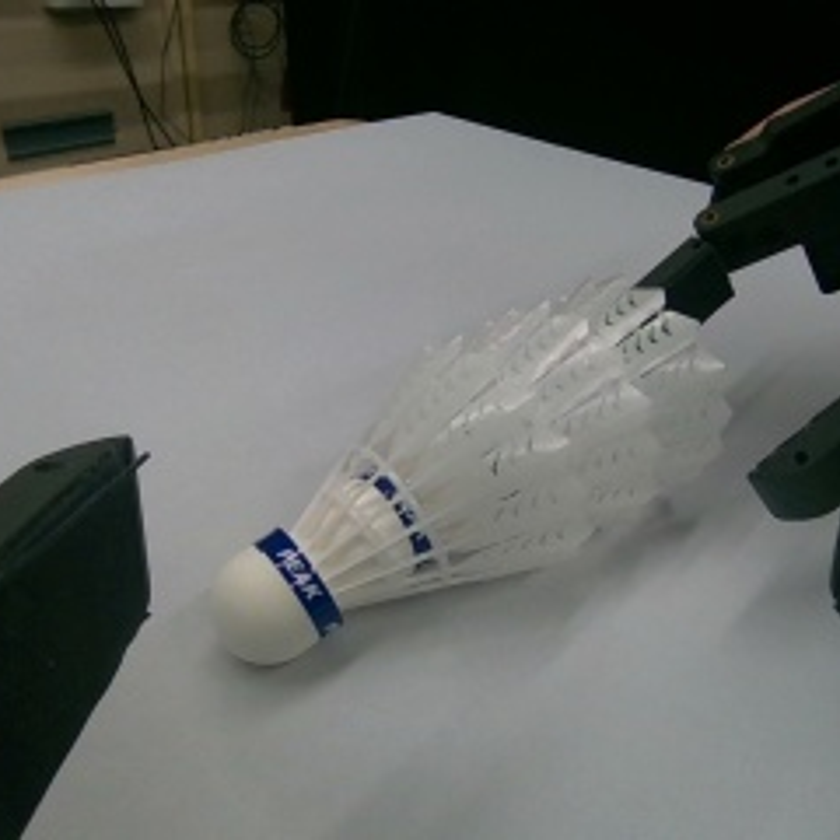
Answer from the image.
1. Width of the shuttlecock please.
Probably around 2.1 inches.
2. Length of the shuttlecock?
5.0 inches or so.
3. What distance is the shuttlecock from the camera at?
It's about 6.8 inches away.
